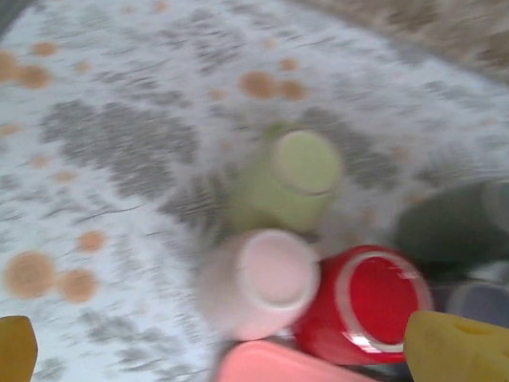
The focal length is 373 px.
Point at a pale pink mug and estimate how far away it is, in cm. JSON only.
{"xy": [259, 282], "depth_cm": 23.2}
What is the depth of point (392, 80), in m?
0.47
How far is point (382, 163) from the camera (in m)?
0.41
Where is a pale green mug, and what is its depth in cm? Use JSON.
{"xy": [290, 180], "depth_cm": 26.4}
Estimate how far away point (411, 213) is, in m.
0.37
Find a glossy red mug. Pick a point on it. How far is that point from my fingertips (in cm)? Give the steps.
Where the fingertips would meet: pixel (219, 331), depth ≈ 9.4 cm
Glossy red mug: pixel (362, 305), depth ≈ 25.7 cm
Ahead = object depth - fingertip depth = 25.7 - 9.4 = 16.3 cm
Right of the fingertips ≈ 10.2 cm
Down from the fingertips ≈ 4.2 cm
Total distance = √(ahead² + right² + down²) = √(16.3² + 10.2² + 4.2²) = 19.7 cm
